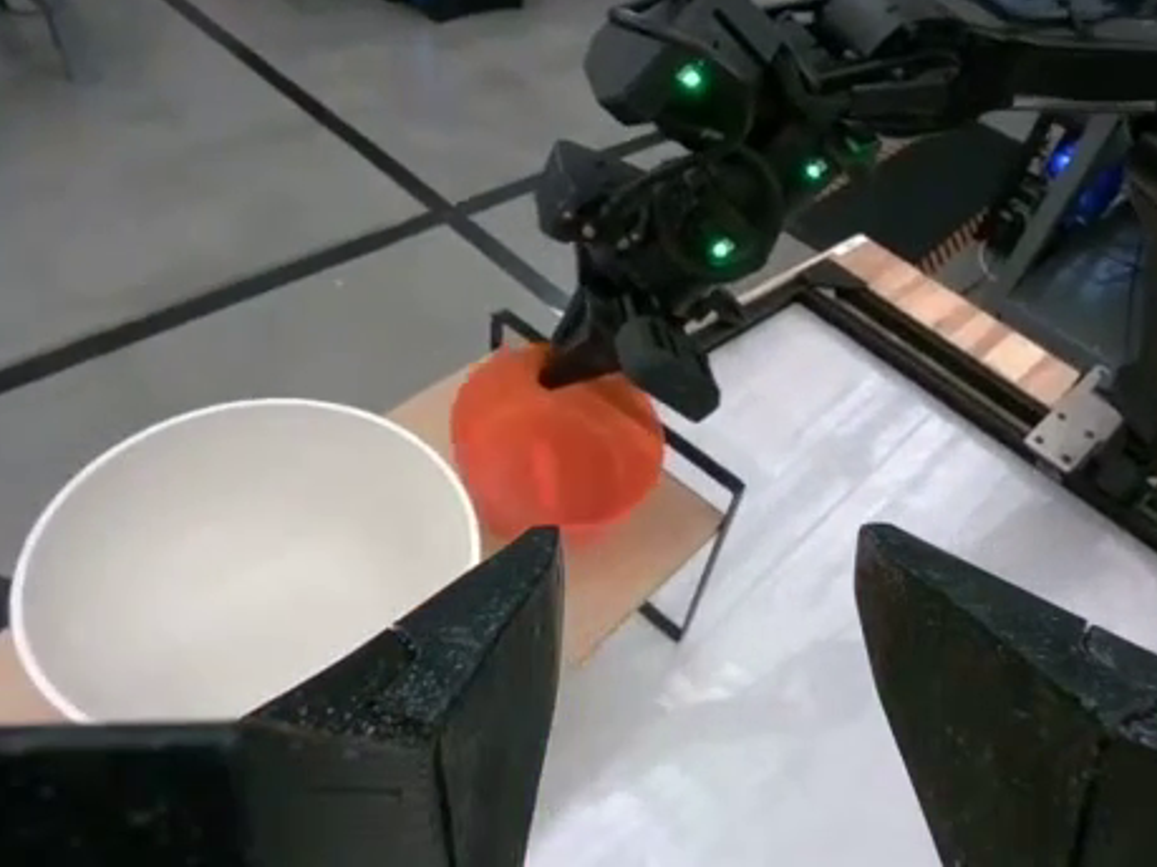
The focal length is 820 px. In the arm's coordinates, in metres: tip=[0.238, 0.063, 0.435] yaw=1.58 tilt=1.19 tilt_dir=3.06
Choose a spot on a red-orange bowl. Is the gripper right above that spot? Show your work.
Red-orange bowl: at (558, 447)
Going straight down, the gripper lands: below the picture
Error right in the picture ≈ -0.005 m
Error up in the picture ≈ 0.258 m
Picture right, in the arm's axes = (cos(yaw), sin(yaw)) = (cos(1.58), sin(1.58)) = (-0.009, 1.000)
Picture up, in the arm's axes = (-sin(yaw), cos(yaw)) = (-1.000, -0.009)
Move = error right · picture right + error up · picture up = -0.005 · (-0.009, 1.000) + 0.258 · (-1.000, -0.009) = (-0.258, -0.007) m
Target = tip + move = (0.238, 0.063) + (-0.258, -0.007) = (-0.020, 0.056) m
Distance to move = √((-0.258)² + (-0.007)²) = 0.258 m
Lined up (within 0.02 m)? 0.258 ≥ 0.02, so no
